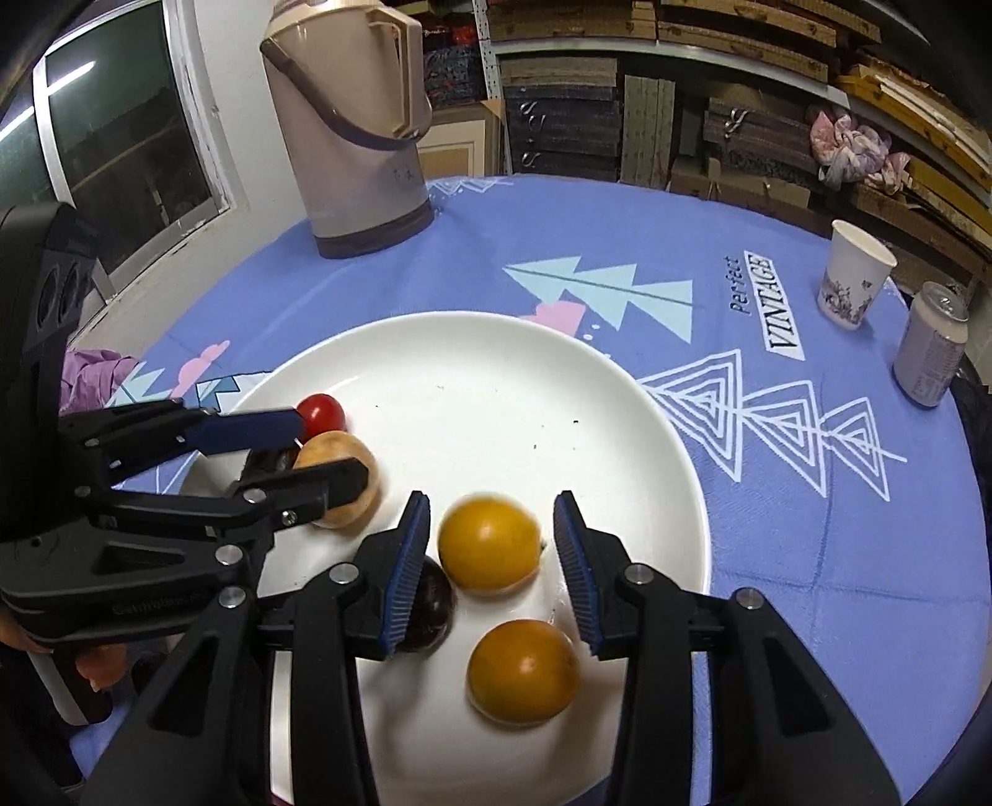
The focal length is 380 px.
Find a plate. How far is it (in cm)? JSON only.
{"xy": [496, 397], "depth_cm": 20.9}
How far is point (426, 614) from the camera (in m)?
0.12
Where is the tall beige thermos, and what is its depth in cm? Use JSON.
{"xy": [354, 137], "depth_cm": 28.7}
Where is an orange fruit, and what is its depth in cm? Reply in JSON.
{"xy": [490, 546], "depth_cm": 12.1}
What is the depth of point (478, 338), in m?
0.22
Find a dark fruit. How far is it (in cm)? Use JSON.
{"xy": [434, 605], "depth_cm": 12.3}
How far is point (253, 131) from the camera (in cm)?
89.1
